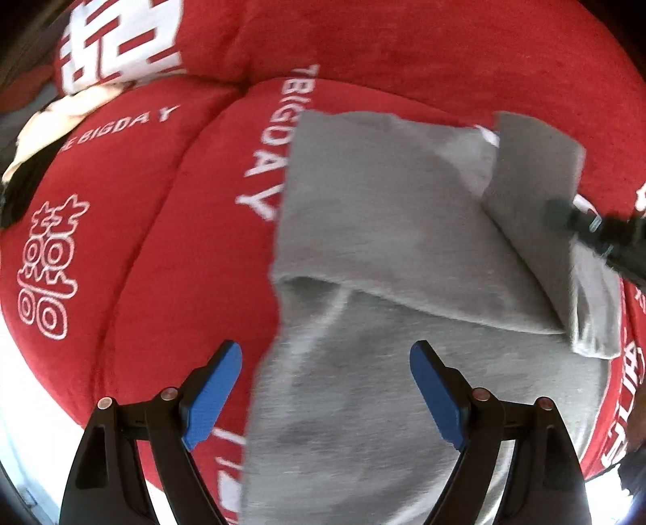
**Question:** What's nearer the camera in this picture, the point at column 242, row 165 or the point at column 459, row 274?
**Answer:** the point at column 459, row 274

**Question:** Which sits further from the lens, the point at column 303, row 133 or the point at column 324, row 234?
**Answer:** the point at column 303, row 133

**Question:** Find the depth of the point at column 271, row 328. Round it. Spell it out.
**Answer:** six inches

